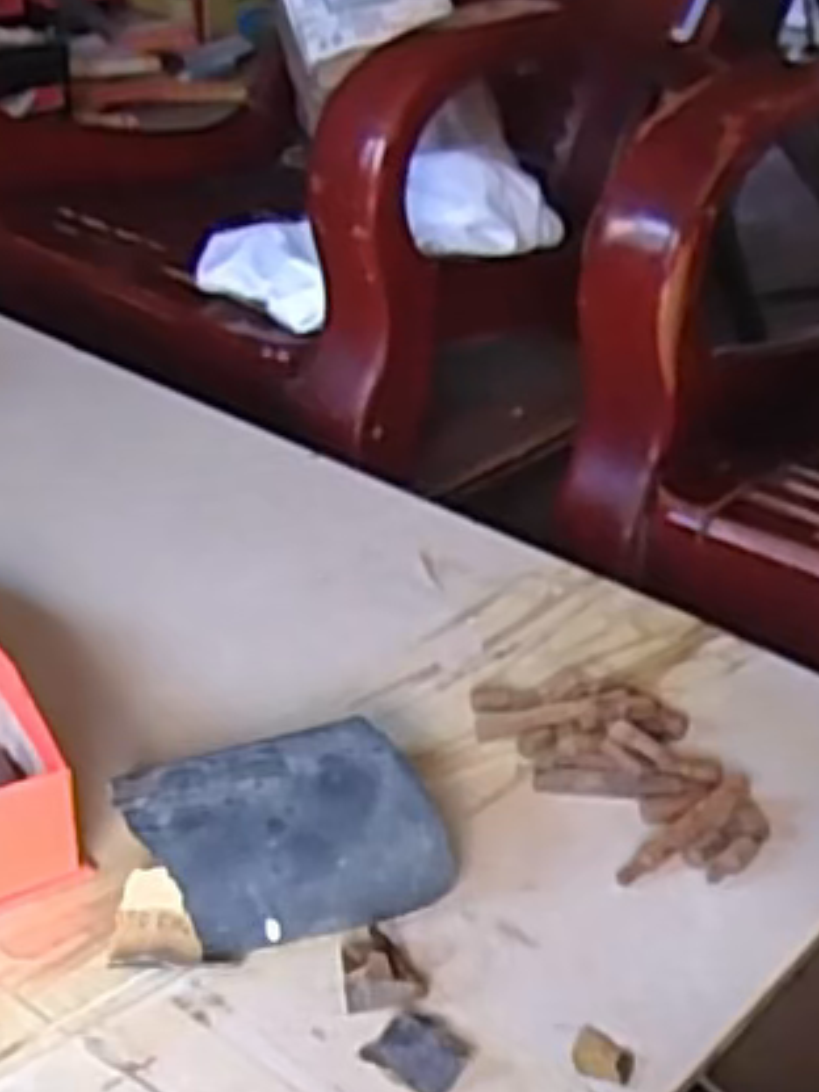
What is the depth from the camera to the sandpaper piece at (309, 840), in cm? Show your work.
Edge pixels: (146, 870), (436, 798)
Real size across the view ≈ 11.6 cm
Size in pixels = √((436 - 146)² + (870 - 798)²) = 299 px
Focal length ≈ 1460 px
Distance = focal length · real size / size in pixels = 1460 · 11.6 / 299 = 56.6 cm
